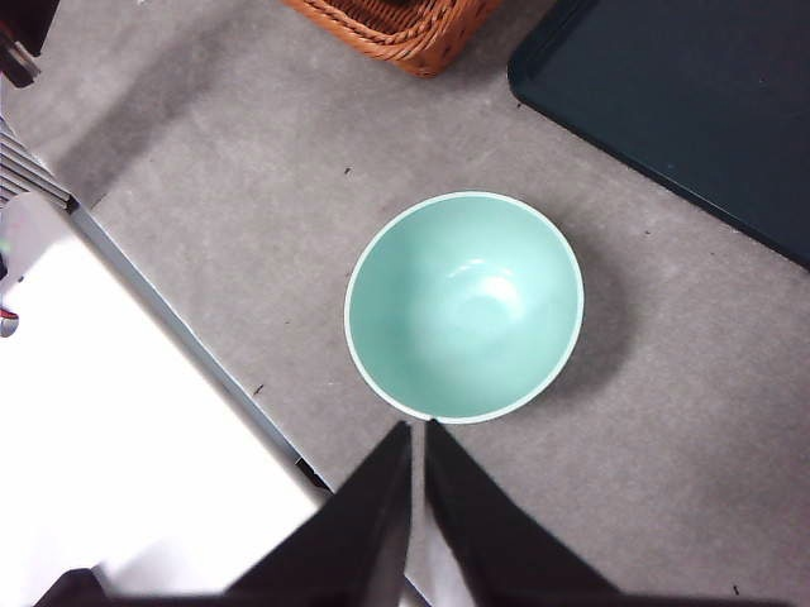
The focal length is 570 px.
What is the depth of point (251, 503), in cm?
33.6
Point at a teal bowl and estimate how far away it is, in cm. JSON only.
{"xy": [465, 300], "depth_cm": 33.6}
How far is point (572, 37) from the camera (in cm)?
37.1
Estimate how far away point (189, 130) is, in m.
0.45
